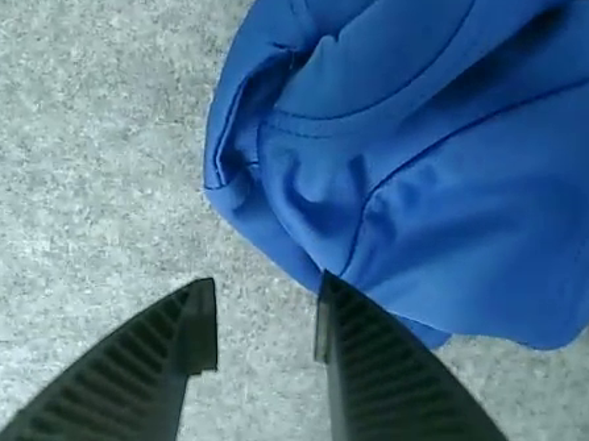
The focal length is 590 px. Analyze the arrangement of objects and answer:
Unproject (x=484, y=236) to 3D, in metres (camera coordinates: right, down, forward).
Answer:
(0.056, 0.005, 0.181)

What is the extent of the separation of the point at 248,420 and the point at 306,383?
0.03 m

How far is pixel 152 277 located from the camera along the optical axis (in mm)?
205

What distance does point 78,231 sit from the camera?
0.650 feet

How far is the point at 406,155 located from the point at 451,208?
0.02 metres

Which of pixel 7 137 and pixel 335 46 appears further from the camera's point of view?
pixel 7 137

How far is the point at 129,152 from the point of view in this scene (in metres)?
0.19

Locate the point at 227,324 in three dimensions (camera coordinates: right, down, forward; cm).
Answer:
(-2.4, 3.7, 21.3)

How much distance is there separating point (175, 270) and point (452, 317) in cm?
9.1

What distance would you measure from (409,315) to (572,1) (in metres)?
0.09

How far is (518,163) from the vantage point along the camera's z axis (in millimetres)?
172

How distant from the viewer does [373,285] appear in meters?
0.18

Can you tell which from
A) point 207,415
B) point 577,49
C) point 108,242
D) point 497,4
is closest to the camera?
point 497,4

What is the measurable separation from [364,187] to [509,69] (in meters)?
0.05

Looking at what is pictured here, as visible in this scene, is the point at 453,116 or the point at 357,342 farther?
the point at 453,116

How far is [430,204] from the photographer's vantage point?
0.598 feet

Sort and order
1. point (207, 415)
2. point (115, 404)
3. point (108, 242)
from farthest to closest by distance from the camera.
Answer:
point (207, 415) → point (108, 242) → point (115, 404)

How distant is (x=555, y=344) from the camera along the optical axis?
20.5cm

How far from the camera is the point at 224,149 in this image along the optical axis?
0.16 metres

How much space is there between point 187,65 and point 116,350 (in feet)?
0.34

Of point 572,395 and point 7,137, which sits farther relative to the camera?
point 572,395

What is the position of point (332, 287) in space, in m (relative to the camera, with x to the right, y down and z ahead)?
(0.008, 0.014, 0.129)

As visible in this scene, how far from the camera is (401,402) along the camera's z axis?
0.10m
